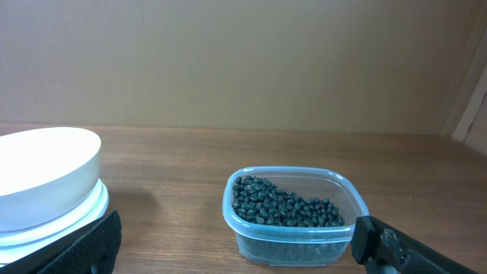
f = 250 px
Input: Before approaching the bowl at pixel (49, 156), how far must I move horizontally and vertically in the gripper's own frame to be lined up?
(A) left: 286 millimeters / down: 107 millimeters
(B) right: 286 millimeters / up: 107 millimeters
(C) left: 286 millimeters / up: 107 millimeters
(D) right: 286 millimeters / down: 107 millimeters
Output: A
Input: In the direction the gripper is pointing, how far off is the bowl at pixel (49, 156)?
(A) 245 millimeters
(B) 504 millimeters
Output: A
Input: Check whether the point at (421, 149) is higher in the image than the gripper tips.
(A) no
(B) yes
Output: B
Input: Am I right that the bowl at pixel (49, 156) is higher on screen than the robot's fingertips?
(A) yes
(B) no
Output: A
